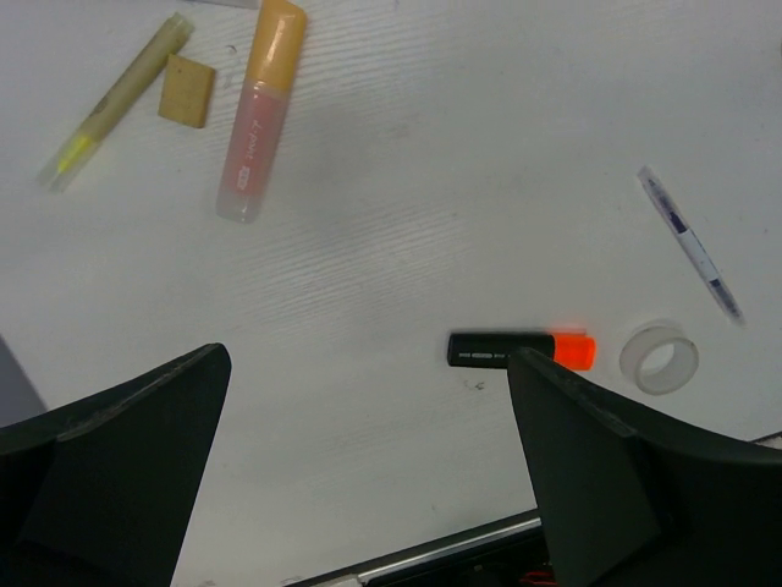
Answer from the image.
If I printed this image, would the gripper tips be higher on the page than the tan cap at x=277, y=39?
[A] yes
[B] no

[B] no

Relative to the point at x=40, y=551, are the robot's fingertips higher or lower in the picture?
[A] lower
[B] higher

[B] higher

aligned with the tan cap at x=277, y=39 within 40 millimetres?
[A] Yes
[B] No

[B] No

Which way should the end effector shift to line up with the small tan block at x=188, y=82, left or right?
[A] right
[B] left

[B] left

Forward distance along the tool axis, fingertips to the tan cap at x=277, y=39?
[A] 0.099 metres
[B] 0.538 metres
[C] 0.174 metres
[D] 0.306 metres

[C] 0.174 metres

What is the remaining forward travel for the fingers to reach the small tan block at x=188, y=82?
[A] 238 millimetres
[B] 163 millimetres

[B] 163 millimetres

